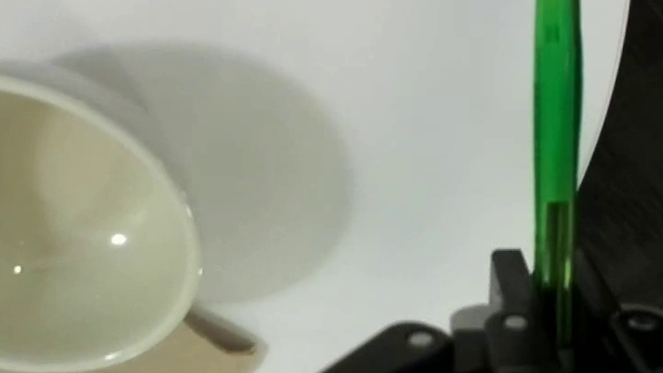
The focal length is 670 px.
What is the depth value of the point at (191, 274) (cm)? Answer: 27.0 cm
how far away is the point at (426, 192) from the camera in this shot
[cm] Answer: 32.6 cm
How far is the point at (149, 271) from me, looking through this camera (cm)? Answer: 31.4 cm
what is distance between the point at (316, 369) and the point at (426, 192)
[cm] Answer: 13.6 cm
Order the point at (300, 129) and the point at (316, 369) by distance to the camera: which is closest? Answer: The point at (300, 129)
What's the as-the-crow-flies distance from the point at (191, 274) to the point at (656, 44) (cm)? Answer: 108.4 cm
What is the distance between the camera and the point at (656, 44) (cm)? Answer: 111.5 cm
